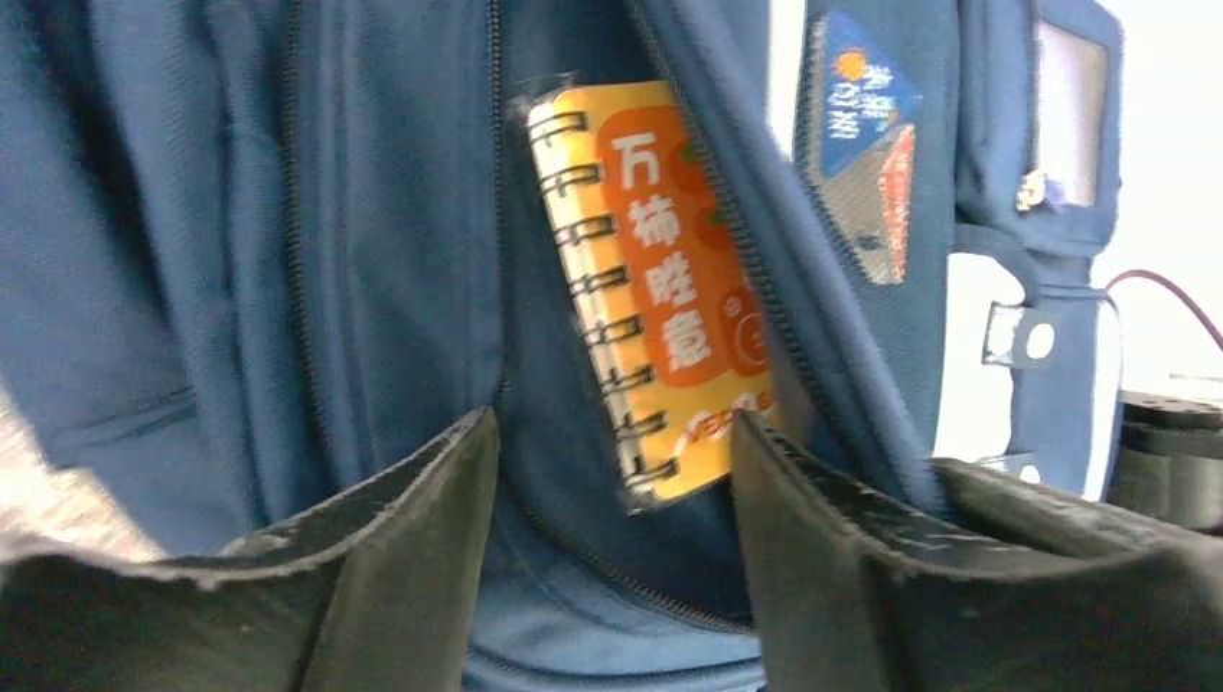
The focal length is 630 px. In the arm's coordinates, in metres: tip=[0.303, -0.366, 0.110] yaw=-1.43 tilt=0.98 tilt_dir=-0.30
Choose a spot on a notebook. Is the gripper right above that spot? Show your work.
Notebook: at (668, 310)
Where the gripper would land: (613, 425)
Error right in the image ≈ 0.000 m
Error up in the image ≈ 0.027 m
Image right, in the arm's axes = (cos(yaw), sin(yaw)) = (cos(-1.43), sin(-1.43)) = (0.140, -0.990)
Image up, in the arm's axes = (-sin(yaw), cos(yaw)) = (0.990, 0.140)
Move = error right × image right + error up × image up = 0.000 × (0.140, -0.990) + 0.027 × (0.990, 0.140) = (0.027, 0.004) m
Target = tip + move = (0.303, -0.366) + (0.027, 0.004) = (0.330, -0.362) m
Length of the move = √(0.027² + 0.004²) = 0.027 m
Lined up (within 0.02 m)? 0.027 ≥ 0.02, so no
